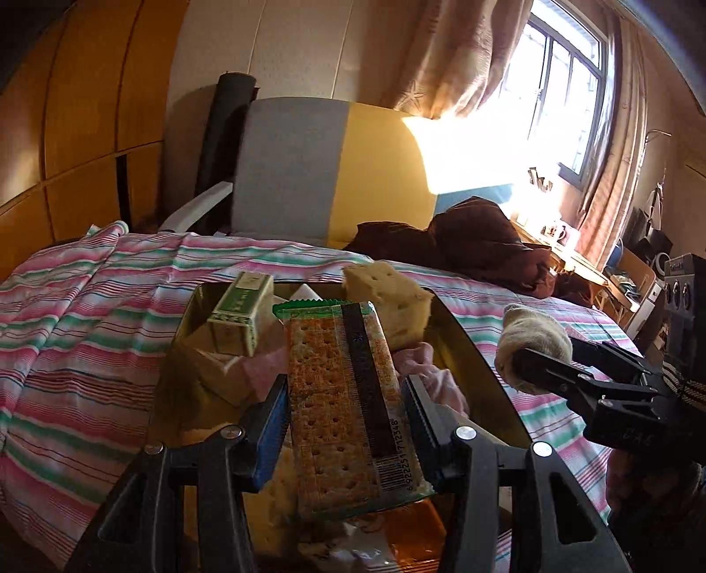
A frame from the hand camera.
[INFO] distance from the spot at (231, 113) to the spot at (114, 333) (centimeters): 99.6
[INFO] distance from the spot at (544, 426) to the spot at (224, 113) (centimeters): 128.6
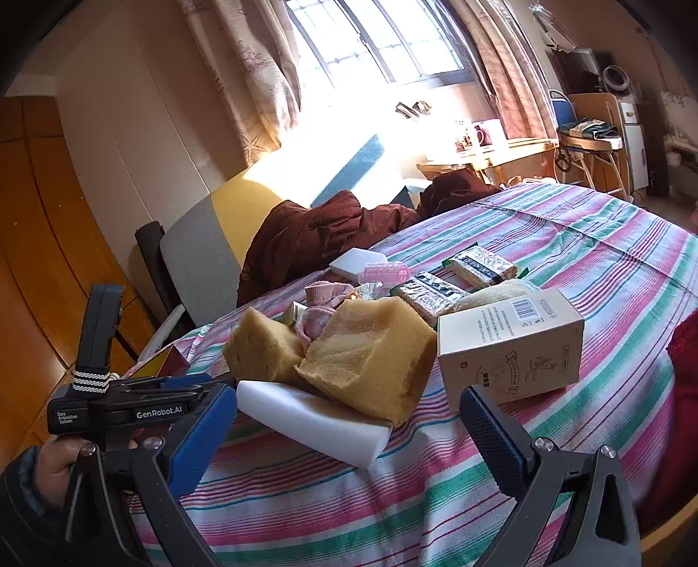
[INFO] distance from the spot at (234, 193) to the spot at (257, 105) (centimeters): 43.2
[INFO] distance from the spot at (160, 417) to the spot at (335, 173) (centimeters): 102.8
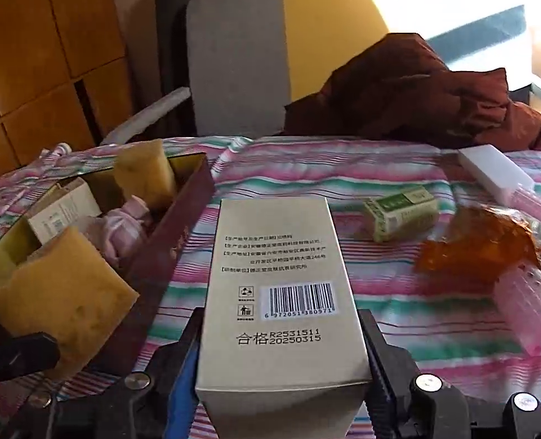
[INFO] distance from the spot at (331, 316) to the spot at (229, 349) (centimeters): 3.3
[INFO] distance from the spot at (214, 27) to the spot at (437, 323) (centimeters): 112.9
